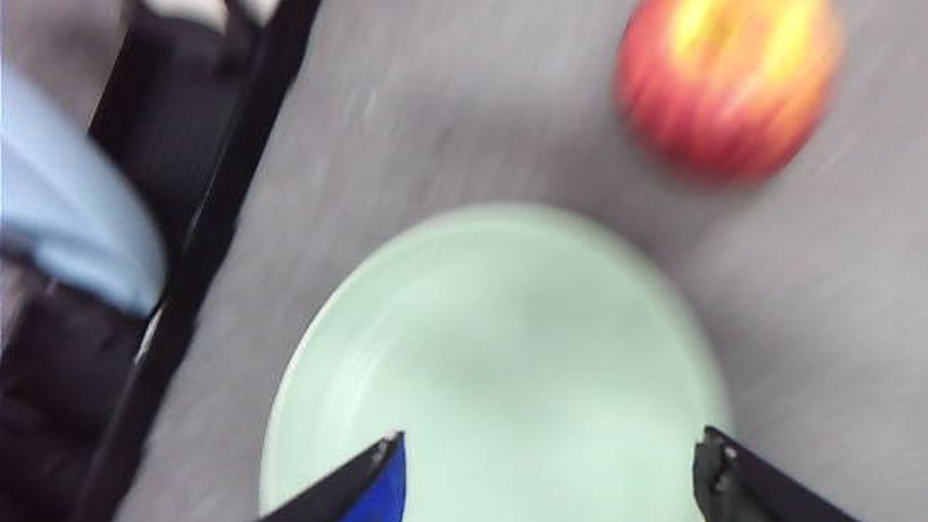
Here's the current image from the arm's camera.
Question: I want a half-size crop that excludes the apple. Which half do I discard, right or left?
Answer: right

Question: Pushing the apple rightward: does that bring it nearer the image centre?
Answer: no

